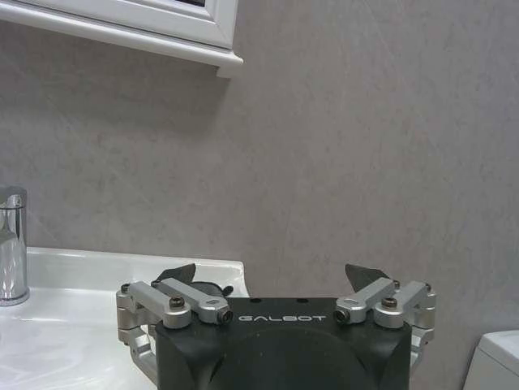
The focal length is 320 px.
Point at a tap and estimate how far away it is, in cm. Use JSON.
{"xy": [13, 197], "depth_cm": 48.2}
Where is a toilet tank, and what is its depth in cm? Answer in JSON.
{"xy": [495, 366], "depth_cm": 81.3}
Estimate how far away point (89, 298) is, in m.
0.573
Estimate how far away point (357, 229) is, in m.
0.730
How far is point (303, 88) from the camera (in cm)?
64.0
